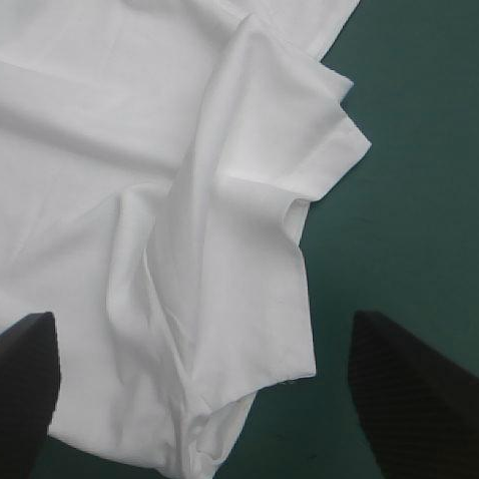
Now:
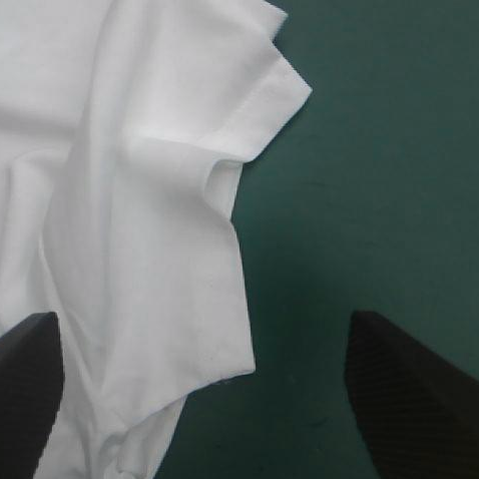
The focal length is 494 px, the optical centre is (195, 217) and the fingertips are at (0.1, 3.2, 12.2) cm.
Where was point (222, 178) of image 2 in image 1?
[294, 213]
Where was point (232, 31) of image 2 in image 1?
[307, 95]
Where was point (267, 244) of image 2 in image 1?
[328, 269]
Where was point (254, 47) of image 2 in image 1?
[324, 108]
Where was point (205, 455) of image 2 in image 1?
[271, 443]
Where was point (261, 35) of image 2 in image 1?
[330, 99]
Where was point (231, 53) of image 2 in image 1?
[306, 113]
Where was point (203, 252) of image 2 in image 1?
[276, 273]
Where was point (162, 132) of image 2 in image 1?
[247, 173]
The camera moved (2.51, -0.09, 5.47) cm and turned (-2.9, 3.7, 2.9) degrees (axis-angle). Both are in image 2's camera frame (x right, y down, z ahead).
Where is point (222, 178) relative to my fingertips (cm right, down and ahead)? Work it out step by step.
In image 1: (294, 213)
Lens distortion: small
Corrected for the turn = (294, 213) rotated by (2.9, -3.7, -2.9) degrees = (260, 184)
Shift in x = 260 − 222 = 38 px
Pixels from centre = 260 − 195 = 65 px
Depth = (focal length × move right − pixels from centre × move ahead) ÷ shift = (494 × 2.51 − 65 × 5.47) ÷ 38 = (1239.94 − 355.55) ÷ 38 = 884.39 ÷ 38 = 23.3 cm
Right of the camera = (x − centre x) × depth ÷ focal length = (222 − 195) × 23.3 ÷ 494 = 1.3 cm
Down from the camera = (y − centre y) × depth ÷ focal length = (178 − 217) × 23.3 ÷ 494 = -1.8 cm
Offset = (right, down, depth) − fingertips = (1.3, -1.8, 23.3) − (0.1, 3.2, 12.2) = (1.2, -5.0, 11.1) cm
If I closed now, would that point be between the fingertips? no
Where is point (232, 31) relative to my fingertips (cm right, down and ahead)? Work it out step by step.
In image 1: (307, 95)
Lens distortion: small
Corrected for the turn = (307, 95) rotated by (2.9, -3.7, -2.9) degrees = (268, 65)
Shift in x = 268 − 232 = 36 px
Pixels from centre = 268 − 195 = 73 px
Depth = (focal length × move right − pixels from centre × move ahead) ÷ shift = (494 × 2.51 − 73 × 5.47) ÷ 36 = (1239.94 − 399.31) ÷ 36 = 840.63 ÷ 36 = 23.4 cm
Right of the camera = (x − centre x) × depth ÷ focal length = (232 − 195) × 23.4 ÷ 494 = 1.8 cm
Down from the camera = (y − centre y) × depth ÷ focal length = (31 − 217) × 23.4 ÷ 494 = -8.8 cm
Offset = (right, down, depth) − fingertips = (1.8, -8.8, 23.4) − (0.1, 3.2, 12.2) = (1.7, -12.0, 11.2) cm
If I closed now, would that point be between the fingertips? no
